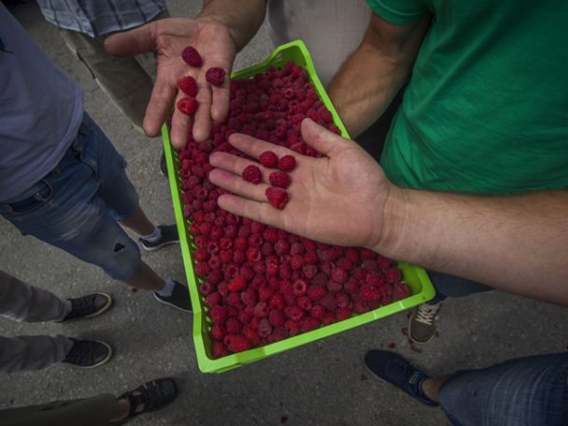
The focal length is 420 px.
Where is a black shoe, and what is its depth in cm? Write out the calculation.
Location: (398, 374)
Endpoints: (367, 352), (437, 404)
Span in pixels = sqrt((437 - 367)^2 + (404 - 352)^2) = 87 px
Actual span ≈ 26.8 cm
Distance = focal length * actual span / span in pixels = 420 * 26.8 / 87 = 129.4 cm
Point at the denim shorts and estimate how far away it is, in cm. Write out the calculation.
Location: (82, 205)
Endpoints: (62, 158), (114, 277)
Span in pixels = sqrt((114 - 62)^2 + (277 - 158)^2) = 130 px
Actual span ≈ 32.7 cm
Distance = focal length * actual span / span in pixels = 420 * 32.7 / 130 = 105.6 cm
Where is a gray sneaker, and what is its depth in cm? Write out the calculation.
Location: (423, 322)
Endpoints: (416, 342), (432, 304)
Span in pixels = sqrt((432 - 416)^2 + (342 - 304)^2) = 41 px
Actual span ≈ 13.4 cm
Distance = focal length * actual span / span in pixels = 420 * 13.4 / 41 = 137.3 cm
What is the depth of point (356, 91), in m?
1.010
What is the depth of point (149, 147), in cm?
189.9
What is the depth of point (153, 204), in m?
1.758
